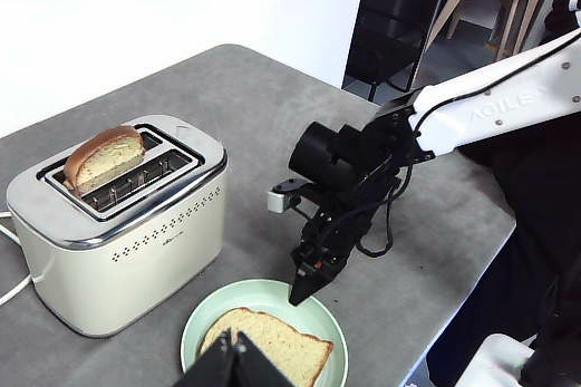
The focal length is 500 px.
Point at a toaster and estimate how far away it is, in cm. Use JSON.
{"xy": [108, 251], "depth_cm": 52.1}
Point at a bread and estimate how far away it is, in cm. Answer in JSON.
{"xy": [116, 150], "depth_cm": 56.2}
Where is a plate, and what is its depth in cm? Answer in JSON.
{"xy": [260, 294], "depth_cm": 67.9}
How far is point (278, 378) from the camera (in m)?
0.101
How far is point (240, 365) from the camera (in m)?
0.108
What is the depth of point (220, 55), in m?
1.186
